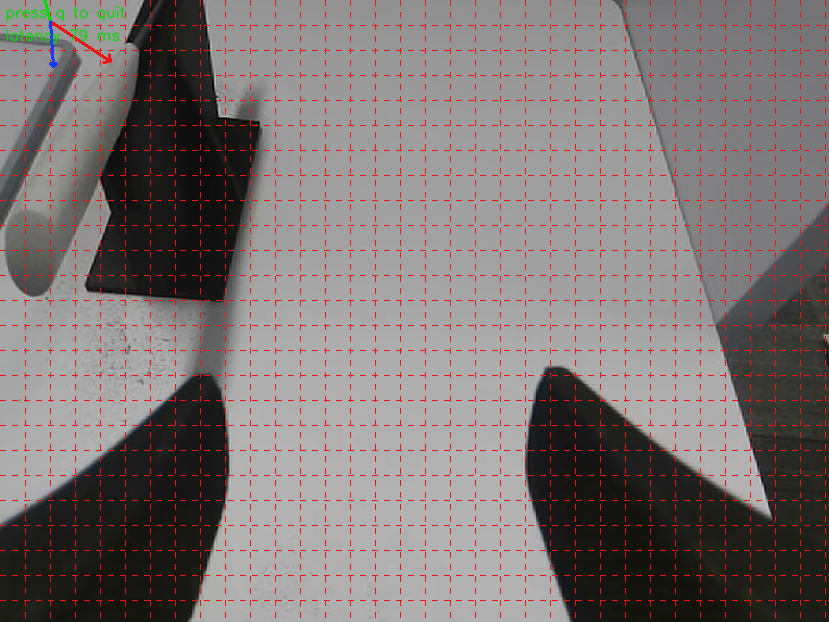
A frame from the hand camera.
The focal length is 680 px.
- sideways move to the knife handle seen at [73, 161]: left 4.4 inches
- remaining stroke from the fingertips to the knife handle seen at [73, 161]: 6.1 inches
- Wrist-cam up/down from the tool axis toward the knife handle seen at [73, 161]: up
